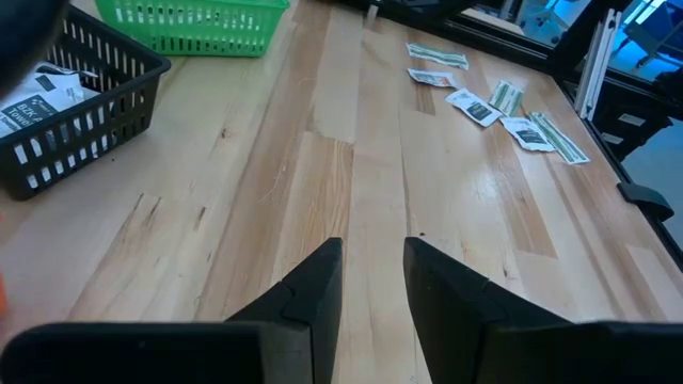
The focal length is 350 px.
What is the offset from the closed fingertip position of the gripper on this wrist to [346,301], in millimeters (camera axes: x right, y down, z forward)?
(-9, 43, 94)

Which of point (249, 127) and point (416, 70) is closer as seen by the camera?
point (249, 127)

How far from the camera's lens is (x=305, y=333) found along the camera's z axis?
0.178 ft

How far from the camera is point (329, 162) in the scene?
0.908 ft

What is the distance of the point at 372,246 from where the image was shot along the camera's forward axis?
0.235 meters

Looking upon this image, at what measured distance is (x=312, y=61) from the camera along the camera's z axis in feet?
1.215

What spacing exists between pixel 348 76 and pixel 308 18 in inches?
4.94

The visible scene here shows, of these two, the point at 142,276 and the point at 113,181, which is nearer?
the point at 142,276

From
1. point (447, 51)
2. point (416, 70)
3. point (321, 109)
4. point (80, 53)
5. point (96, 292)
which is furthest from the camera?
point (447, 51)

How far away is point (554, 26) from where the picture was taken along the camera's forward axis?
3364 millimetres

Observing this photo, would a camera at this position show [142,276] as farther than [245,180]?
No

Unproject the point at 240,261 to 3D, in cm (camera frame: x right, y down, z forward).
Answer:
(-6.0, 3.9, 20.1)

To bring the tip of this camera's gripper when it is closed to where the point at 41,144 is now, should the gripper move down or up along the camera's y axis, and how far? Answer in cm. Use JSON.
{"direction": "up", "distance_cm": 4.4}

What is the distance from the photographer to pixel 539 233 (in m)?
0.295

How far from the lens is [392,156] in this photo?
30.5cm

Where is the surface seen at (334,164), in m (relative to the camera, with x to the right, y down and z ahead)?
(-0.007, -0.024, 0.277)

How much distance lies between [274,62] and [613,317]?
365 millimetres

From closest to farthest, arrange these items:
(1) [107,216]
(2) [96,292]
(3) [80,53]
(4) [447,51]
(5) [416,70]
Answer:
1. (2) [96,292]
2. (1) [107,216]
3. (3) [80,53]
4. (5) [416,70]
5. (4) [447,51]

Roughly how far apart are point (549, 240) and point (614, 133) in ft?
1.509

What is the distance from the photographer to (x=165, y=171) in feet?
0.744

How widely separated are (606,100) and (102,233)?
0.700 m

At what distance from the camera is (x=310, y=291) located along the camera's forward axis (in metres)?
0.070

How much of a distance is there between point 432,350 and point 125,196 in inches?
7.87

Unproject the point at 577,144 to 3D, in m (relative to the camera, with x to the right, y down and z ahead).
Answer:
(0.290, -0.063, 0.424)

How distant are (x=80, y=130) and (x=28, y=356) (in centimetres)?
19.2

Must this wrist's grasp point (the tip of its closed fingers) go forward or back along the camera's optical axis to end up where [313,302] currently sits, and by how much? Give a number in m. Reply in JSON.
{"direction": "back", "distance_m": 0.044}

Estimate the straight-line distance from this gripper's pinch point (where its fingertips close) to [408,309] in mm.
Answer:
118
